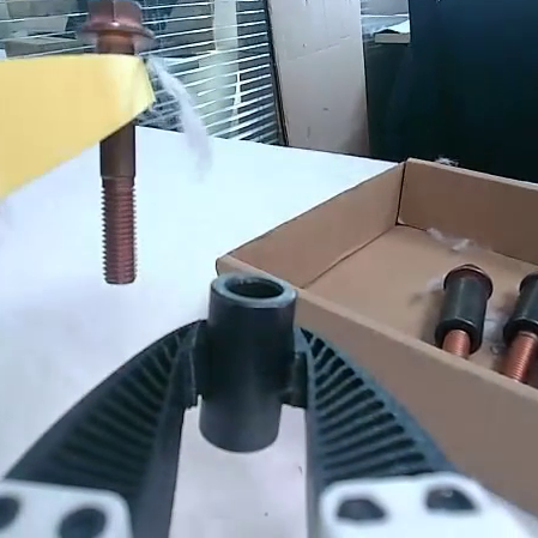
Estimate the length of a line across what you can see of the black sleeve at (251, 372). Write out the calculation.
Physical size ≈ 4.1 cm
Endpoints: (251, 274), (251, 452)
Apparent size = 452 - 274 = 178 px
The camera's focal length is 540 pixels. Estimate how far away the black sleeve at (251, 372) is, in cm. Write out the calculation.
Distance = focal length * physical size / apparent size = 540 * 4.1 / 178 = 12.4 cm
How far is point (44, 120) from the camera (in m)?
0.101
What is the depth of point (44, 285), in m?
0.280
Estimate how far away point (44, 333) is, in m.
0.245
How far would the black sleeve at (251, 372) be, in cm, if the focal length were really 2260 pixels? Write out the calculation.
Distance = focal length * physical size / apparent size = 2260 * 4.1 / 178 = 52.1 cm
